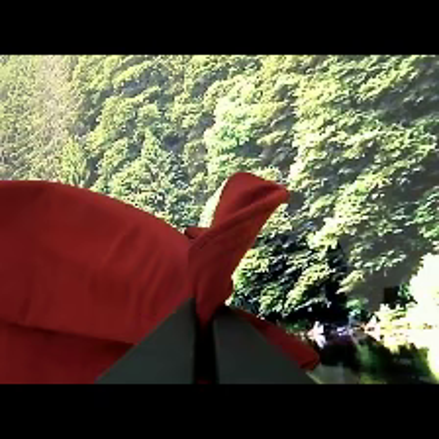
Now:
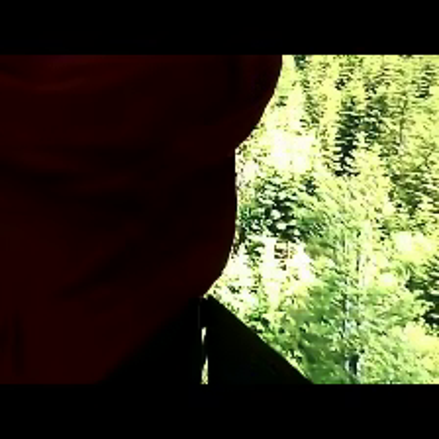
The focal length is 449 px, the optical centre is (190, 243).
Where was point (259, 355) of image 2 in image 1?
on the gripper
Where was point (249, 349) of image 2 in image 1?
on the gripper
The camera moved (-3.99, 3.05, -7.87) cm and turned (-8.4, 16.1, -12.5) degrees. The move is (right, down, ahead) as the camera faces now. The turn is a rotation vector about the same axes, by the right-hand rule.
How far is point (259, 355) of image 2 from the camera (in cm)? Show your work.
Same point in image 1: it moves with the camera, so can't triangulate
Depth by eye ≈ 11.4 cm
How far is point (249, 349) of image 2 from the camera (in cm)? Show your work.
Same point in image 1: it moves with the camera, so can't triangulate
Depth by eye ≈ 11.7 cm
